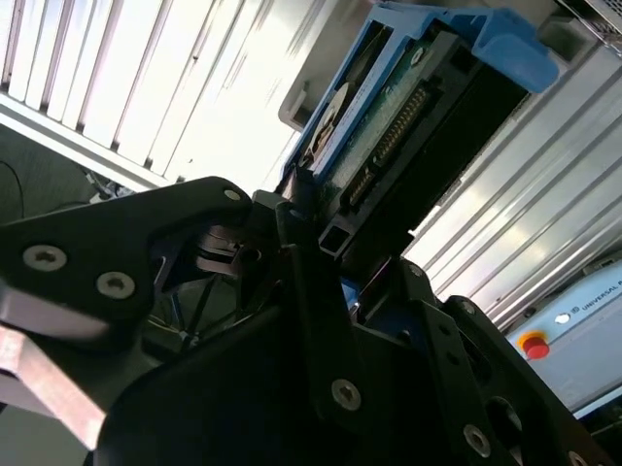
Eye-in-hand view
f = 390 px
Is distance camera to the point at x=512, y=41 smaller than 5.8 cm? no
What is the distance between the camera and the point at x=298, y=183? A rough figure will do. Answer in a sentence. The point at x=298, y=183 lies at roughly 15 cm from the camera.
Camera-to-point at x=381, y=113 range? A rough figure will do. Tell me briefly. The point at x=381, y=113 sits 12 cm from the camera.
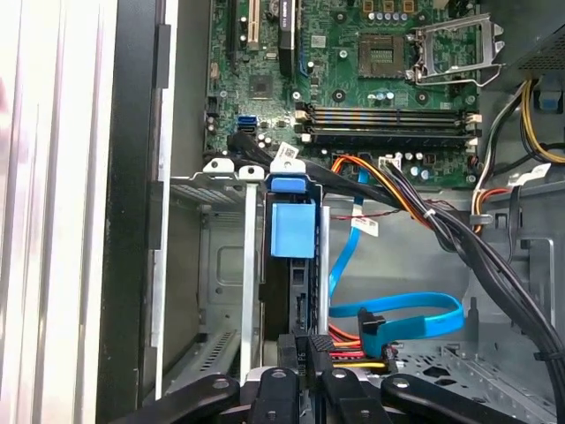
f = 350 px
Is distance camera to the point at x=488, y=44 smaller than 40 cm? yes
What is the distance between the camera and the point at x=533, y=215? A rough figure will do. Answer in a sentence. The point at x=533, y=215 lies at roughly 24 cm from the camera.
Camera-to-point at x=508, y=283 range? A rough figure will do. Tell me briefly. The point at x=508, y=283 sits 21 cm from the camera.
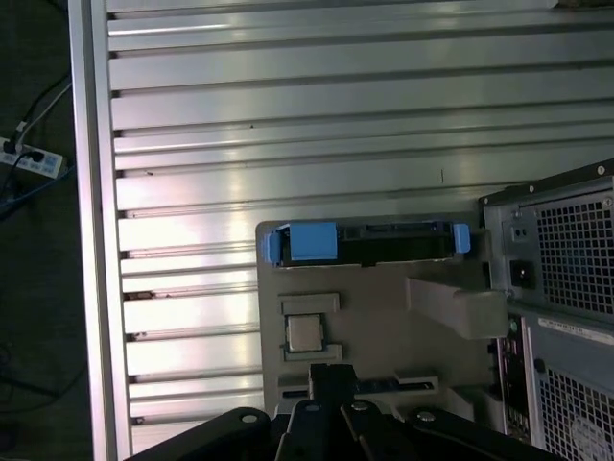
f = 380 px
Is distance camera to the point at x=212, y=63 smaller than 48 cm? yes
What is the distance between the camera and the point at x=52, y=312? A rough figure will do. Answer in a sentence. The point at x=52, y=312 lies at roughly 117 cm from the camera.
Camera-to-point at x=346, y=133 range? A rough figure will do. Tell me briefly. The point at x=346, y=133 sits 38 cm from the camera.
